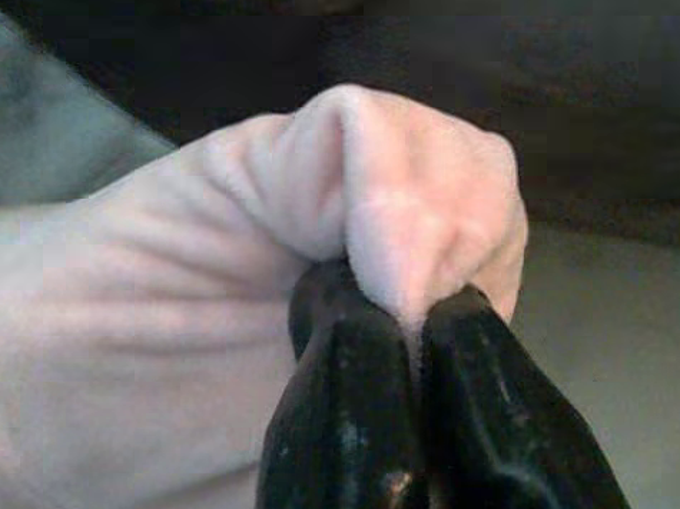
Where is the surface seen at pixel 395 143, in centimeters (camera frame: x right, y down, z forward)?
(0.9, -1.8, 9.2)

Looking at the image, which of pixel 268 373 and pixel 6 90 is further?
pixel 6 90

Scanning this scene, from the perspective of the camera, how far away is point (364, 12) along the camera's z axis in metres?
0.284

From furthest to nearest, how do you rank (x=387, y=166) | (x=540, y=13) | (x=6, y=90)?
(x=6, y=90) > (x=540, y=13) > (x=387, y=166)

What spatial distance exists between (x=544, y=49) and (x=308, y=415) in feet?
0.889

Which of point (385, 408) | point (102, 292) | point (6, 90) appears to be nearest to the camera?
point (385, 408)

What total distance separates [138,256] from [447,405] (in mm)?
69

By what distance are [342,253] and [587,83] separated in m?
0.247

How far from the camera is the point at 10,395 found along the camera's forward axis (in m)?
0.109

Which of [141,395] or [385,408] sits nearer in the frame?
[385,408]

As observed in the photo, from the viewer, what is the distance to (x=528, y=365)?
0.227 feet

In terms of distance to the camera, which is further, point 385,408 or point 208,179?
point 208,179

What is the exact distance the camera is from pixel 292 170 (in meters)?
0.099

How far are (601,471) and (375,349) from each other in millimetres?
27

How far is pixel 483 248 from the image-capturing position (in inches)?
3.60

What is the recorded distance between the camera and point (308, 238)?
0.098 meters

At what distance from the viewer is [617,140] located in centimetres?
31.6

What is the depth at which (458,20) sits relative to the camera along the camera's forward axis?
0.281 m

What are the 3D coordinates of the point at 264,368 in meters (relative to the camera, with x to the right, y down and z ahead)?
(-0.015, 0.022, 0.109)

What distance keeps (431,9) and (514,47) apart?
4.5 centimetres

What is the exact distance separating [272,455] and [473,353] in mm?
26

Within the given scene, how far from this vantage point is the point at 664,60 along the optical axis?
11.04 inches

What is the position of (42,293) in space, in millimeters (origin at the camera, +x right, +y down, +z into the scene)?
(-59, 8, 110)
